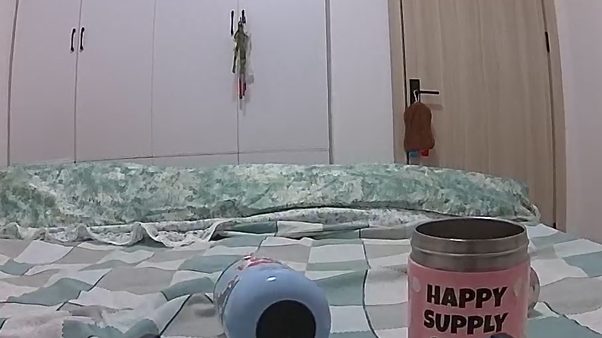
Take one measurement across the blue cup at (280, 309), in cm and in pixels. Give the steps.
Physical span ≈ 7.8 cm
Opposite edges: (225, 331), (323, 293)
Span in the image = √((323 − 225)² + (331 − 293)²) = 105 px
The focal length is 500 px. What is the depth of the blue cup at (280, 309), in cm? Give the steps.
Depth = focal length × physical span ÷ span in the image = 500 × 7.8 ÷ 105 = 37.1 cm
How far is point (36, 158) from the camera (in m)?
2.21
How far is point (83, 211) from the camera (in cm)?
113.0
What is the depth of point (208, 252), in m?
0.89
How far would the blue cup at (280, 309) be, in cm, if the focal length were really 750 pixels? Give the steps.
Depth = focal length × physical span ÷ span in the image = 750 × 7.8 ÷ 105 = 55.7 cm
